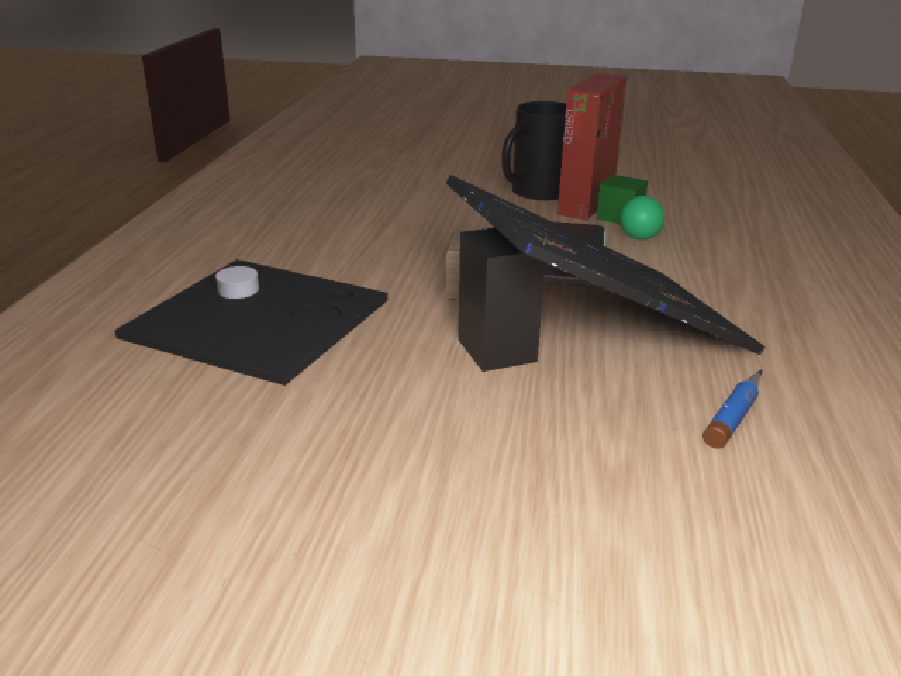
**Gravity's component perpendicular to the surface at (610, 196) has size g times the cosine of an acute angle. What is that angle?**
90 deg

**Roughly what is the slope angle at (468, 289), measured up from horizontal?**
90 deg

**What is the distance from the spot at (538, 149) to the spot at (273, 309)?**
40.9 cm

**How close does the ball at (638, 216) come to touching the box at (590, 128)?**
4.8 cm

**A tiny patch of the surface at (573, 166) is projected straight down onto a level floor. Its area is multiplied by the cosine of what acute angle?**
90 deg

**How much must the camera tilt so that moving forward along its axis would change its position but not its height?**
29 deg

